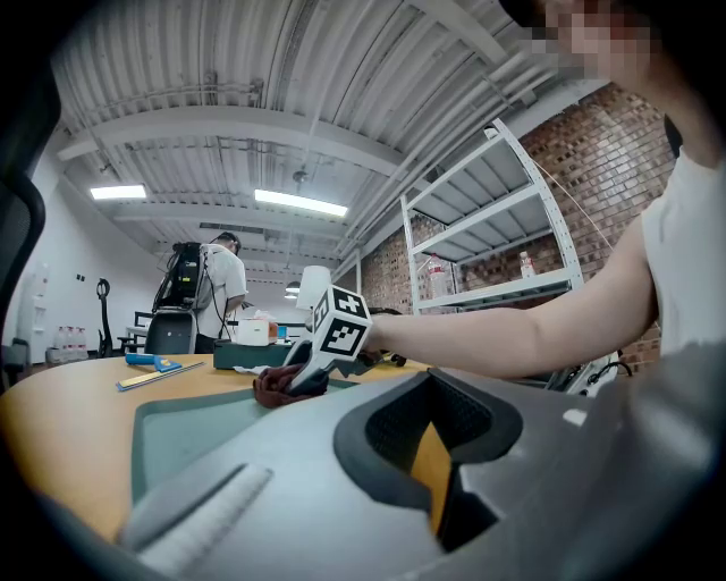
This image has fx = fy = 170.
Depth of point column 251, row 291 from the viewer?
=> It's about 409.6 cm away.
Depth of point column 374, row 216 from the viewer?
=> It's about 264.8 cm away.
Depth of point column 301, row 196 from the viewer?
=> It's about 183.5 cm away.
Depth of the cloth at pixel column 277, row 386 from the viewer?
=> It's about 24.3 cm away.
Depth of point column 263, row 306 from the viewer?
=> It's about 410.9 cm away.
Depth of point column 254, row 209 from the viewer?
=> It's about 275.9 cm away.
